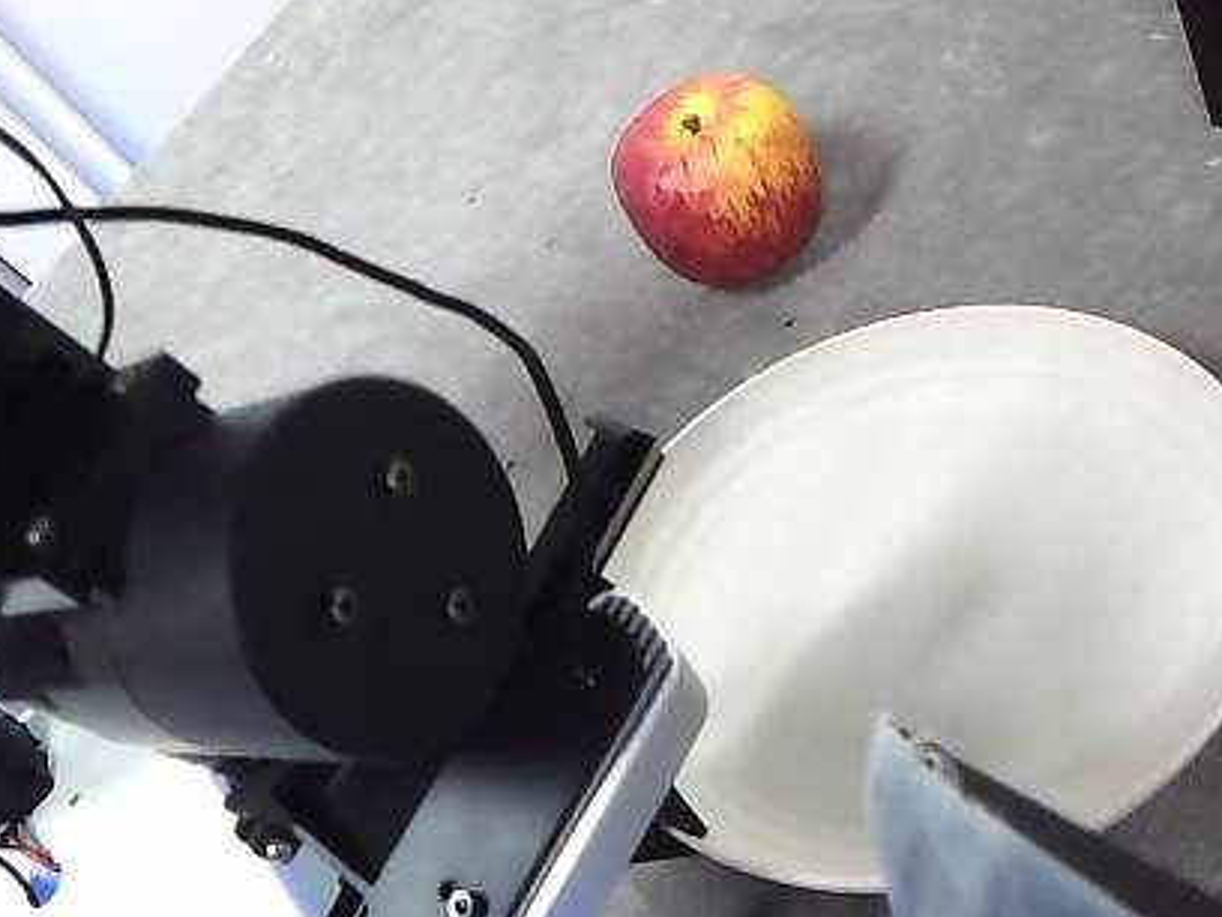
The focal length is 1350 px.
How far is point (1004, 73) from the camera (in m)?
0.503
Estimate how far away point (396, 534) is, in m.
0.205
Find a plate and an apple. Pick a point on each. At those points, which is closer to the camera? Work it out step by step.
Plate: at (983, 570), depth ≈ 39.9 cm
Apple: at (714, 178), depth ≈ 47.9 cm
Comparison: 39.9 < 47.9
Closer: plate
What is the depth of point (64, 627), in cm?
21.8
